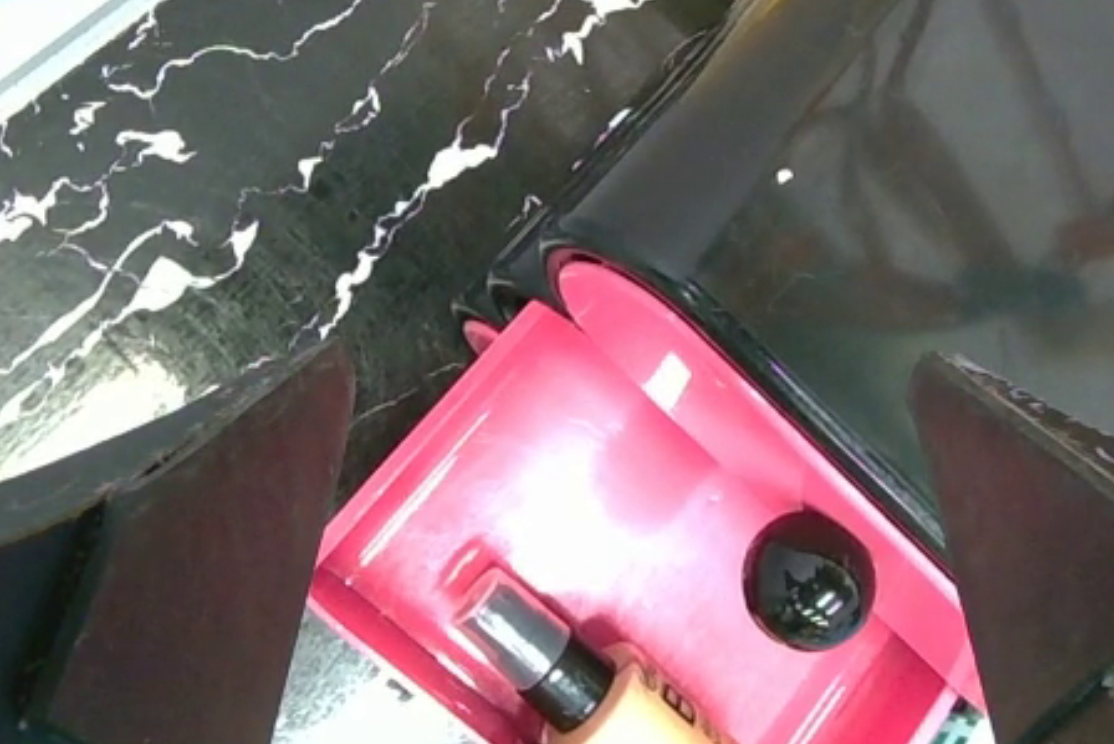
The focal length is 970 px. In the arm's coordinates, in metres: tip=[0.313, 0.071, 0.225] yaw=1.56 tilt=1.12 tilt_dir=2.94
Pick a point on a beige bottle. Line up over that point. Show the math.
Beige bottle: pixel (627, 737)
Going straight down, the gripper lands at: (470, 416)
Gap right in the picture ≈ 0.041 m
Gap up in the picture ≈ -0.083 m
Picture right, in the arm's axes = (cos(yaw), sin(yaw)) = (cos(1.56), sin(1.56)) = (0.011, 1.000)
Picture up, in the arm's axes = (-sin(yaw), cos(yaw)) = (-1.000, 0.011)
Move = gap right × picture right + gap up × picture up = 0.041 × (0.011, 1.000) + (-0.083) × (-1.000, 0.011) = (0.083, 0.040) m
Target = tip + move = (0.313, 0.071) + (0.083, 0.040) = (0.396, 0.111) m
Distance to move = √(0.083² + 0.040²) = 0.092 m
Already lined up (within 0.02 m)? 0.092 ≥ 0.02, so no
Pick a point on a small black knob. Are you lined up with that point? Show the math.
Small black knob: pixel (809, 571)
Going straight down, the gripper lands at: (470, 416)
Gap right in the picture ≈ 0.060 m
Gap up in the picture ≈ -0.035 m
Picture right, in the arm's axes = (cos(yaw), sin(yaw)) = (cos(1.56), sin(1.56)) = (0.011, 1.000)
Picture up, in the arm's axes = (-sin(yaw), cos(yaw)) = (-1.000, 0.011)
Move = gap right × picture right + gap up × picture up = 0.060 × (0.011, 1.000) + (-0.035) × (-1.000, 0.011) = (0.036, 0.060) m
Target = tip + move = (0.313, 0.071) + (0.036, 0.060) = (0.349, 0.131) m
Distance to move = √(0.036² + 0.060²) = 0.070 m
Lined up (within 0.02 m)? 0.070 ≥ 0.02, so no
